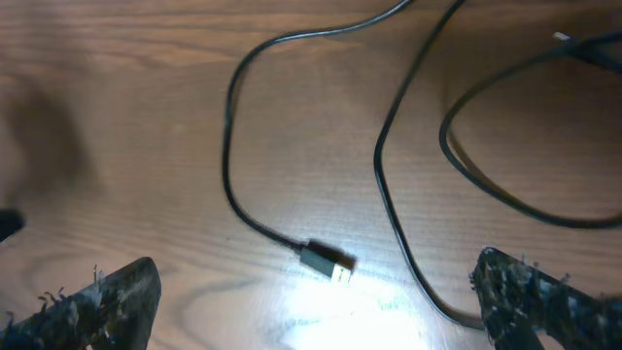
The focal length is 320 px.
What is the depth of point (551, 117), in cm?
18.7
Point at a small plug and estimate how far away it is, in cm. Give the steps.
Location: (323, 258)
Opposite edges: (303, 248), (351, 274)
Apparent size = sqrt((351 - 303)**2 + (274 - 248)**2) = 55 px
Real size ~ 3.9 cm
Depth = focal length * real size / apparent size = 320 * 3.9 / 55 = 22.7 cm
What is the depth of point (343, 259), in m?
0.231
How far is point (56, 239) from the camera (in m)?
0.333
